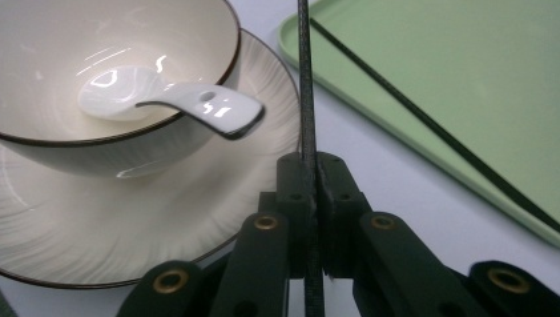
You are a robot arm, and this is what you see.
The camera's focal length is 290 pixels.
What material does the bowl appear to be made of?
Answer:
The bowl appears to be made of glazed ceramic.
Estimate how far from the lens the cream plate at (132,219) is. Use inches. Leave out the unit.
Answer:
6
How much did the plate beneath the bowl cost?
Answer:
The price of the plate cannot be determined from the photo.
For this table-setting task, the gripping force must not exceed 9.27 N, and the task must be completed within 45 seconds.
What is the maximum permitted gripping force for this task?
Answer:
9.27 N.
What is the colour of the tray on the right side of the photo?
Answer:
Light green.
